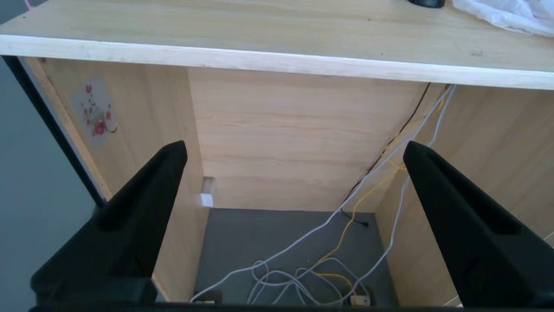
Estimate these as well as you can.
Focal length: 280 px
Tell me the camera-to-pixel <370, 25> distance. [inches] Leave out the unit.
12.6
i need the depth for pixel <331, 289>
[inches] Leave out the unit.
42.7
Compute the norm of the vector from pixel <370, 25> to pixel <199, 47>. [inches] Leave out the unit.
7.6
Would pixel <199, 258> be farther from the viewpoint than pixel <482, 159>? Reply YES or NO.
YES
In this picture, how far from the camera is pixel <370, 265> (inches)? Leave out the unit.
45.2
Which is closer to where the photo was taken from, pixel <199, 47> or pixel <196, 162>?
pixel <199, 47>
